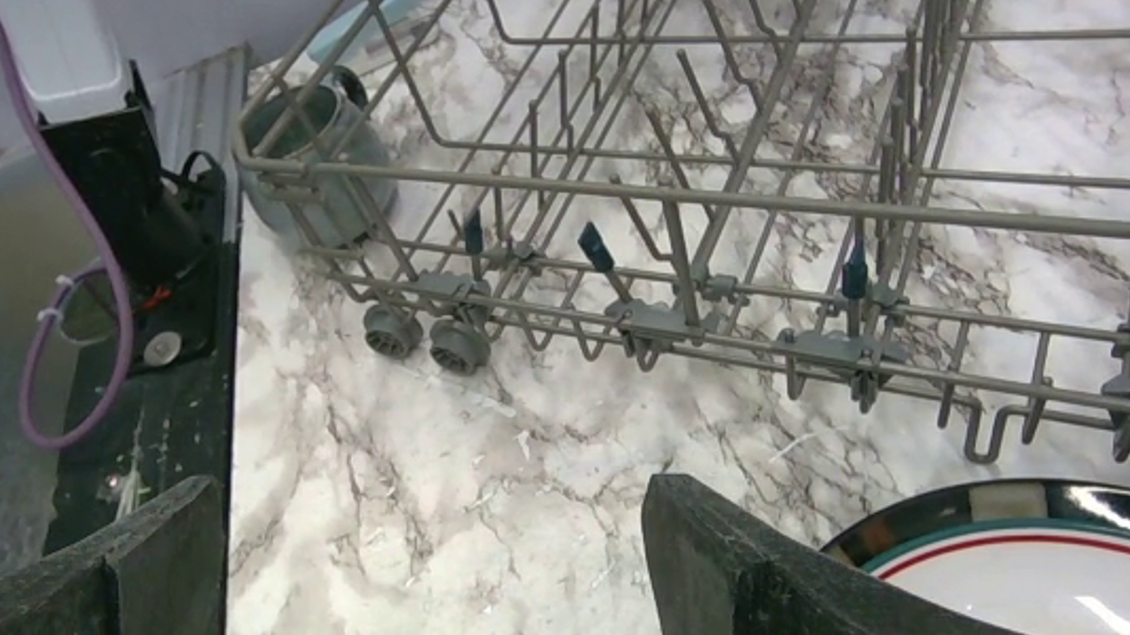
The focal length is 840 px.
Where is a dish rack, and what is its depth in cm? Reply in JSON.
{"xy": [798, 123], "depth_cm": 50.7}
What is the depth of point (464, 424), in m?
0.459
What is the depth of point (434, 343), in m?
0.462
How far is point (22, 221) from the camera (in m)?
0.740
